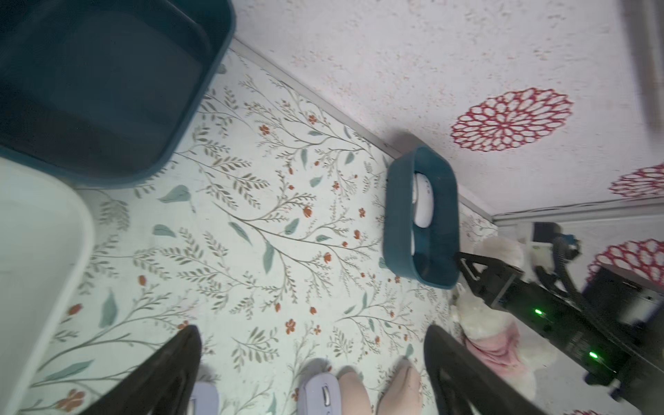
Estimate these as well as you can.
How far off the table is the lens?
29.2 cm.
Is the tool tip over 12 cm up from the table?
Yes.
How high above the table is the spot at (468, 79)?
16.1 cm.
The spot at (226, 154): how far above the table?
0.0 cm.
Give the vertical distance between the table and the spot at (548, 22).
25.5 cm.
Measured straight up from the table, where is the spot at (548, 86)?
23.0 cm.
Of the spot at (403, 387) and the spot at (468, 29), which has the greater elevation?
The spot at (468, 29).
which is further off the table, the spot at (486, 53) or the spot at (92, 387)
The spot at (486, 53).
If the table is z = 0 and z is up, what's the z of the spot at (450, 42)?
17.1 cm.
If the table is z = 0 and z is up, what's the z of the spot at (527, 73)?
21.9 cm.
